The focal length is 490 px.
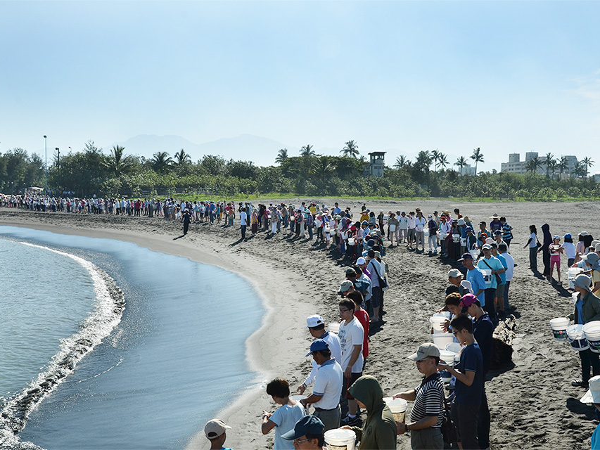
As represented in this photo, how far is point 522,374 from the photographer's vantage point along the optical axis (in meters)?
8.21

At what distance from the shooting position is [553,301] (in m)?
12.7

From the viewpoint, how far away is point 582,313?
7.29 metres

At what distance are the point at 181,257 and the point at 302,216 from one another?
722 cm

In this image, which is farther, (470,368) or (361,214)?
(361,214)

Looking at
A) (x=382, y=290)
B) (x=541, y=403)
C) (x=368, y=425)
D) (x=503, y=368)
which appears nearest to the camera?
(x=368, y=425)

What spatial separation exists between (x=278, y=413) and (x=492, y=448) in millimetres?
3211

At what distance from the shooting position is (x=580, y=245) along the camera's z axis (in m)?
13.2

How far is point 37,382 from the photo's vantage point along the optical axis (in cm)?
1109

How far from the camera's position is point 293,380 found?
9.89 m

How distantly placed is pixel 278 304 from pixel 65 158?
70.6 m

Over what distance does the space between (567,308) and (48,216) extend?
168ft

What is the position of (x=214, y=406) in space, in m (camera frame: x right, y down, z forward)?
(-1.58, 3.37, 9.09)

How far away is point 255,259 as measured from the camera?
24951mm

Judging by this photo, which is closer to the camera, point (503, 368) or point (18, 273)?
point (503, 368)

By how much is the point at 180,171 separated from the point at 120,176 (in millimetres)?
10637

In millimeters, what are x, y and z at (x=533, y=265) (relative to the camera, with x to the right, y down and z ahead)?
(7904, 1371, 16877)

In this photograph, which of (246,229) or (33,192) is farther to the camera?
(33,192)

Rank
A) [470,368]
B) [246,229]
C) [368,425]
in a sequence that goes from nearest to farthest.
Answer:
[368,425]
[470,368]
[246,229]

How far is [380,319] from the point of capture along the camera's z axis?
12642mm

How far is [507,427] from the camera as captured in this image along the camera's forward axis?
21.9 feet

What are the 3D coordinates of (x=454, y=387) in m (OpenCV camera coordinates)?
(1.75, 1.85, 5.66)

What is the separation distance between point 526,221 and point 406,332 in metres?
31.5
